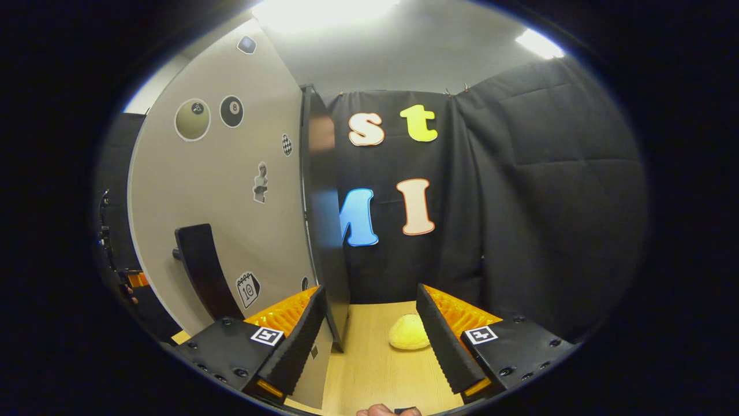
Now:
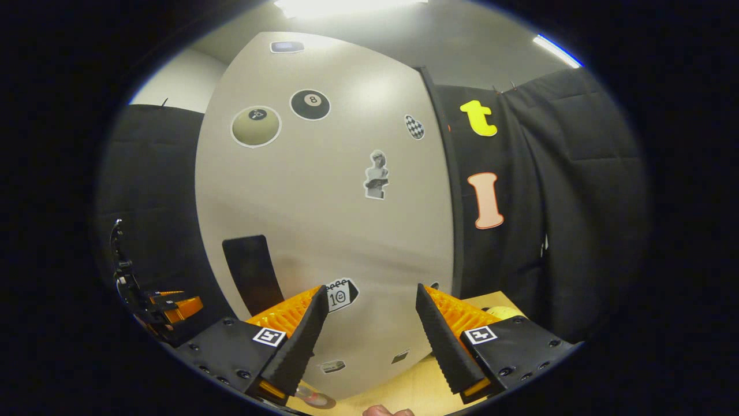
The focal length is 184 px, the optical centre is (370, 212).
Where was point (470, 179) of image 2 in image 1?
[399, 185]
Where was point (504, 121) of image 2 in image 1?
[450, 124]
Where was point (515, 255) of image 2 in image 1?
[452, 262]
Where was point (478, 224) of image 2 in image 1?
[405, 230]
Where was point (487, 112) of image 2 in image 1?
[430, 116]
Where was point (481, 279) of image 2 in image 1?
[413, 284]
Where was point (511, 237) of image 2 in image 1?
[446, 243]
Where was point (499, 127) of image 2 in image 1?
[440, 132]
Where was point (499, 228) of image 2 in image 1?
[431, 234]
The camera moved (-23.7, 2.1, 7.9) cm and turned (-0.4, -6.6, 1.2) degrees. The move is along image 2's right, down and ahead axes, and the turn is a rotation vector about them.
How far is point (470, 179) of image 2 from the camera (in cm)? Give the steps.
Same point in image 1: (399, 185)
Lens distortion: too large to triangulate
Depth ≈ 76.1 cm
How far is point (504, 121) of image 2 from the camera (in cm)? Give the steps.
Same point in image 1: (450, 124)
Lens distortion: too large to triangulate
Depth ≈ 72.1 cm
